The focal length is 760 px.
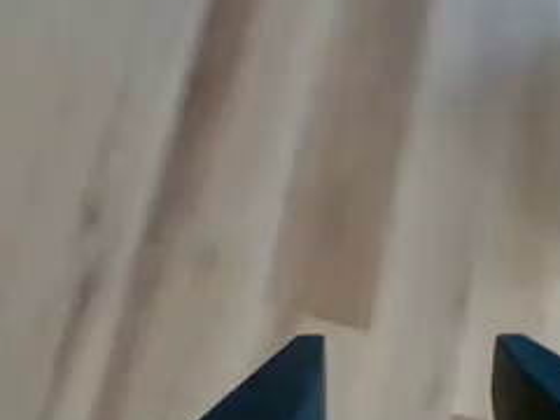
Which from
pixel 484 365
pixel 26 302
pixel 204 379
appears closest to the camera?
pixel 26 302

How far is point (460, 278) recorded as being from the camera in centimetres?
28.9

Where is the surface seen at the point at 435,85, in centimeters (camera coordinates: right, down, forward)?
(6.2, -4.9, 29.5)

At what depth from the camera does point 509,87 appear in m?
0.319

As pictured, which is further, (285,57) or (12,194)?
(285,57)

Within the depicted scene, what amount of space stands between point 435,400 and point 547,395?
20.3 cm

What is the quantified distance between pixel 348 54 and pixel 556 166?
0.118m

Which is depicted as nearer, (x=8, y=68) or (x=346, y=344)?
(x=8, y=68)

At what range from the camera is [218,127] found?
0.242 m

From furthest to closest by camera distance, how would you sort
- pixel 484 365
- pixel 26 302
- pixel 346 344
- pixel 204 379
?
pixel 484 365
pixel 346 344
pixel 204 379
pixel 26 302

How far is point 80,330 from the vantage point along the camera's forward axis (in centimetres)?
21.1

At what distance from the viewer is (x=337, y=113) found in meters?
0.268

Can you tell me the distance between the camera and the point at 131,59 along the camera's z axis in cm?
23.0

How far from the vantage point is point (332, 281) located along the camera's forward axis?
0.257 metres

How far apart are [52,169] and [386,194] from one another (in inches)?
4.66

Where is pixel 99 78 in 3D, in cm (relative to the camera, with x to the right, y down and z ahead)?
(-5.1, -3.8, 22.4)

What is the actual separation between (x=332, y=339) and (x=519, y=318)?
0.313ft

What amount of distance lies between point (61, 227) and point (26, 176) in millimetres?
16

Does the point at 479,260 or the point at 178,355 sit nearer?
the point at 178,355

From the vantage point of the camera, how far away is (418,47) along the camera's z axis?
293 mm

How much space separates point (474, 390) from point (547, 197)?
0.310 feet

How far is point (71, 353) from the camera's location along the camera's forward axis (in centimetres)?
20.9

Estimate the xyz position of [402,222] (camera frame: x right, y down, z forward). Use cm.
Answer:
(4.6, 0.5, 27.7)
